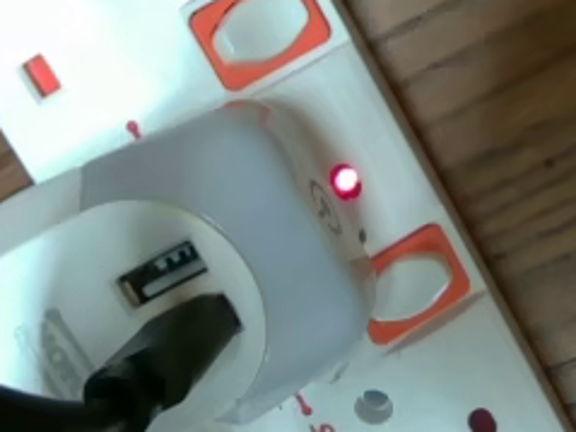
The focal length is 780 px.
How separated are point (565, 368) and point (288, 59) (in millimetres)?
93

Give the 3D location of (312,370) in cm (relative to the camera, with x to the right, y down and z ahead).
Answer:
(0.4, 2.4, 12.2)

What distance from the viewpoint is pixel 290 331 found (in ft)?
0.380

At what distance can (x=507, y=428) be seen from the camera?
15.3cm

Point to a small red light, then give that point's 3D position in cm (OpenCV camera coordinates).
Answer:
[348,182], at (1.1, -0.6, 14.3)

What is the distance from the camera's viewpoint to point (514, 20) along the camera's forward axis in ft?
0.501

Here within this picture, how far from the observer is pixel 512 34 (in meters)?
0.153

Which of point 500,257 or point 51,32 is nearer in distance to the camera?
point 51,32

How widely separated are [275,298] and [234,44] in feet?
0.162

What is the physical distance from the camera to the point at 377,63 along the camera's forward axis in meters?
0.160

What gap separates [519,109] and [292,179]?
0.064 metres

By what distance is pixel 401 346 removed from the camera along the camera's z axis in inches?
5.88

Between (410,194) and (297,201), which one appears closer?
(297,201)

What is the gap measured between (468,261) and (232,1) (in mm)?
66

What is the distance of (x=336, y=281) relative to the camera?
117 millimetres

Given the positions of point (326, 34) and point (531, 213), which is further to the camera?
point (531, 213)

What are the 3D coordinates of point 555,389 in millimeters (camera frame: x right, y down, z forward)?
(61, 39, 173)

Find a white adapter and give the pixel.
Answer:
(116,329)

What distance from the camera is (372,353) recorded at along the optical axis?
0.150 meters
